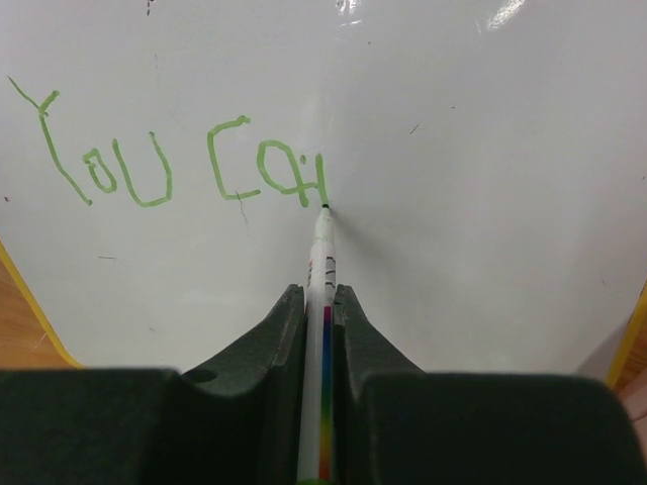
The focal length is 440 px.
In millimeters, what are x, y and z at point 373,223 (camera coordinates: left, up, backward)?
(-23, 8, -197)

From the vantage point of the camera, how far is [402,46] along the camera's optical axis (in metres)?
0.15

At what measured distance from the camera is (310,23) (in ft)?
0.51

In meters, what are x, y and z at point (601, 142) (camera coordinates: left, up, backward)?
(-0.104, 0.037, -0.157)

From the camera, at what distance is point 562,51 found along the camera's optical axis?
143mm

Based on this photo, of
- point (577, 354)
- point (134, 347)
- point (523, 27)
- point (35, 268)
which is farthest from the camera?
point (134, 347)

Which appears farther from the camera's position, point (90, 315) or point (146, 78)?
point (90, 315)

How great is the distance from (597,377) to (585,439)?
0.24 metres

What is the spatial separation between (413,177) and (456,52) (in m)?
0.05

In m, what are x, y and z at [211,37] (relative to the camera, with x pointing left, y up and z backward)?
(0.043, 0.078, -0.166)

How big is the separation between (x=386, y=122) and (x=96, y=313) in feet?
0.70

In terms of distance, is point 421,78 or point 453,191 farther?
point 453,191

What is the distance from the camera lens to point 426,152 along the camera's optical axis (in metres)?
0.17

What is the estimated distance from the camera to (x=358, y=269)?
8.42 inches

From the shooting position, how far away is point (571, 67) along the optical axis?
14.5cm

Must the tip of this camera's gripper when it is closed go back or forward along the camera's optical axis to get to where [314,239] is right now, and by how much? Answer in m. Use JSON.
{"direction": "forward", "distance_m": 0.027}

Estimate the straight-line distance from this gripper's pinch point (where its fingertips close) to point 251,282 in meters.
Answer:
0.09

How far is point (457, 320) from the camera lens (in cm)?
22.2

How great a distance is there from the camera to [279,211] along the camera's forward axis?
203 millimetres

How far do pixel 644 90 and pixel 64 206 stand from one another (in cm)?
26.1

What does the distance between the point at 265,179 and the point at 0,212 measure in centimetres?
15.6

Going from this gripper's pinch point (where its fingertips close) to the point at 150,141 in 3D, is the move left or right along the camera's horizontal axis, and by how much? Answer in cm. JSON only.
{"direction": "left", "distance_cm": 7.7}

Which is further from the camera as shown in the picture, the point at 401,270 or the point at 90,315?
the point at 90,315

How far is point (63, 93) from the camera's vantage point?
0.19 m

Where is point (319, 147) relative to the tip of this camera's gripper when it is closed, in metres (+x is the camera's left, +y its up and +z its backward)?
(0.001, 0.058, -0.032)

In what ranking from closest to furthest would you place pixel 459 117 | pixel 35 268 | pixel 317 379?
pixel 317 379 < pixel 459 117 < pixel 35 268
